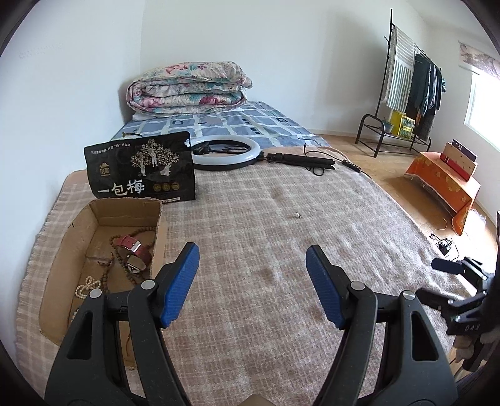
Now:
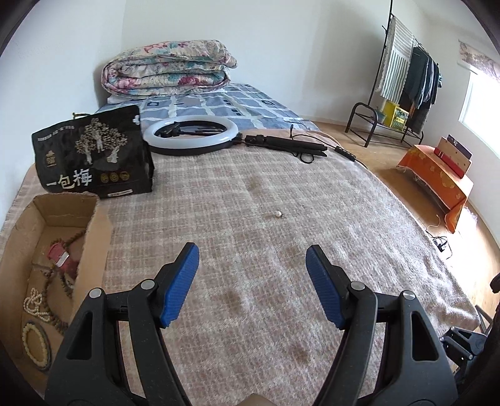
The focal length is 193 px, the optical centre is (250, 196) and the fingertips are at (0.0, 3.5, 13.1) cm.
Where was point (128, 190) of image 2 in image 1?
[177, 198]
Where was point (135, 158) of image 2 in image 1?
[185, 172]
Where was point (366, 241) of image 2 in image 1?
[366, 235]
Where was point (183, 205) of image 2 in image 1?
[224, 209]
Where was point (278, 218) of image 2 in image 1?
[296, 218]
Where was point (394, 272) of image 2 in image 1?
[390, 259]
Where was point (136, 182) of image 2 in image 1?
[184, 192]
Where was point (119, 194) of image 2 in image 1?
[168, 200]
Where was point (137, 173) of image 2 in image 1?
[186, 184]
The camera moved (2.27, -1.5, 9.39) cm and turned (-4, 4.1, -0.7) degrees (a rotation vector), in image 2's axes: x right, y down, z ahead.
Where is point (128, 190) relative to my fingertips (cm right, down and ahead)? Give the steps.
Same point in image 1: (177, 198)
Lens distortion: too large to triangulate
Depth ~ 27.3 cm
Right of the camera ~ -20.1 cm
Down from the camera ~ -1.1 cm
From the fingertips = (right, down, depth) - fingertips = (-20.1, -1.1, 27.3) - (0.0, 3.5, 13.1) = (-20.1, -4.6, 14.2) cm
Between the fingers? no
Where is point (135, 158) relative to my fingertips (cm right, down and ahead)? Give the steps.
Same point in image 1: (185, 172)
Lens distortion: too large to triangulate
Depth ~ 24.8 cm
Right of the camera ~ -17.3 cm
Down from the camera ~ -5.8 cm
From the fingertips = (right, down, depth) - fingertips = (-17.3, -5.8, 24.8) - (0.0, 3.5, 13.1) = (-17.3, -9.3, 11.7) cm
Between the fingers? no
